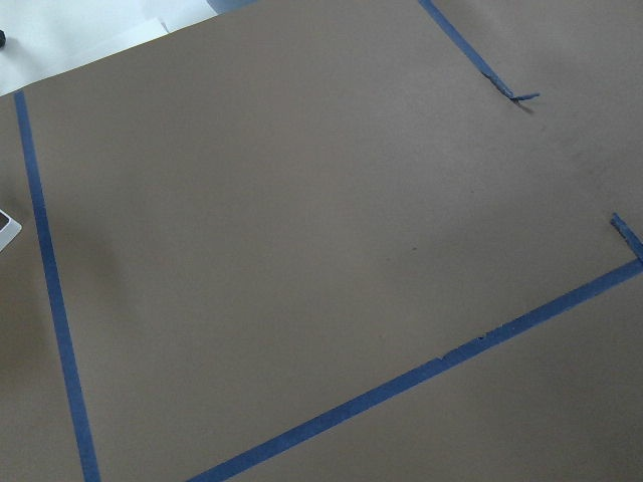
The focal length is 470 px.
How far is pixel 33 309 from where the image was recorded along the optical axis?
348 millimetres

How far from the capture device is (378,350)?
316mm

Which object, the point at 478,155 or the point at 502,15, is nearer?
the point at 478,155

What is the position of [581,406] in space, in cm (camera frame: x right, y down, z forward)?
(16.2, 10.2, 29.1)

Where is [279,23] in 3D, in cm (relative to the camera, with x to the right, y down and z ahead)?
(-4.2, -21.8, 46.3)

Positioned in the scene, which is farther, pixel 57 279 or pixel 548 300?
pixel 57 279

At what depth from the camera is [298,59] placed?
1.442 feet

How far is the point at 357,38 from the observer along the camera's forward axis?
1.461 feet

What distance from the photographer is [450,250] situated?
34.4 centimetres

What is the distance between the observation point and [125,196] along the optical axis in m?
0.387

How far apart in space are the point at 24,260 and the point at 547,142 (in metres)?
0.428

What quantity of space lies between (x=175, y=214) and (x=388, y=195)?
171 mm

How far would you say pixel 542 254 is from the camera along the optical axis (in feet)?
1.106

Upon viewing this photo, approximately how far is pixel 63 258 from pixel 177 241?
90 mm

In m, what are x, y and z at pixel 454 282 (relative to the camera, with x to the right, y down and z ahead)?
(0.094, 0.028, 0.333)

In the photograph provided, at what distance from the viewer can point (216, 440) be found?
299mm

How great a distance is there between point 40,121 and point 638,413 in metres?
0.524

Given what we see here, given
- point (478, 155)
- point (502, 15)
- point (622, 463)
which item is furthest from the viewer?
point (502, 15)

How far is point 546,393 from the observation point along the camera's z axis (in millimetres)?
296

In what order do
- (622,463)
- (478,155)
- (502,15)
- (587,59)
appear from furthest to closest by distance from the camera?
1. (502,15)
2. (587,59)
3. (478,155)
4. (622,463)

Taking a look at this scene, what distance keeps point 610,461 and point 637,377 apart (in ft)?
0.187

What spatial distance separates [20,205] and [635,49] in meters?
0.552
